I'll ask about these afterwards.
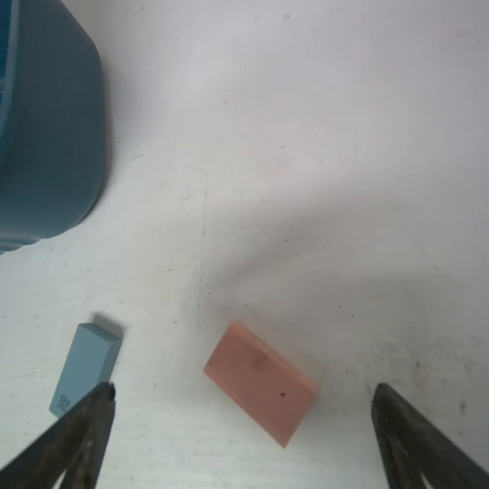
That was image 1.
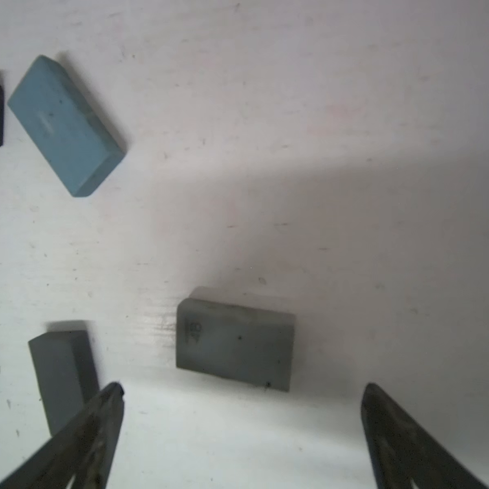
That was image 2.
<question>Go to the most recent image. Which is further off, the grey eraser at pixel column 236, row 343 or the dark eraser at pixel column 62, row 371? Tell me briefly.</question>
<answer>The dark eraser is more distant.</answer>
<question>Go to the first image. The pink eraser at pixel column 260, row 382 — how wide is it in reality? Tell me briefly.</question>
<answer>Just about 26mm.</answer>
